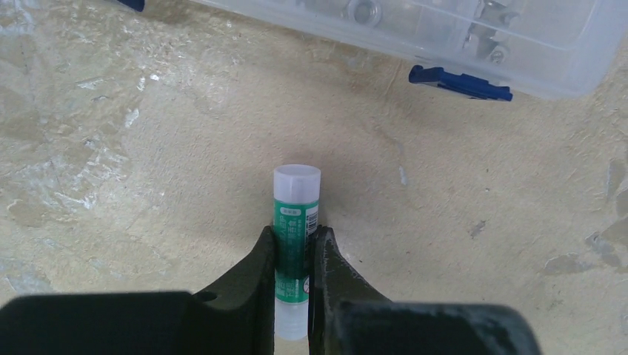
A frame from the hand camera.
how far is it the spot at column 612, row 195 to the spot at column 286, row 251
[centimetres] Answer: Roughly 18.1 centimetres
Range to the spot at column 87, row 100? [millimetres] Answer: Roughly 125 millimetres
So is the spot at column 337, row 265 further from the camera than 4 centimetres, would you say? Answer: Yes
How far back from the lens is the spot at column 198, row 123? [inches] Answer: Roughly 5.2 inches
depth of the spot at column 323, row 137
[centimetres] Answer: Roughly 14.1 centimetres
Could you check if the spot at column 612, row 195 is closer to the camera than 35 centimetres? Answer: Yes
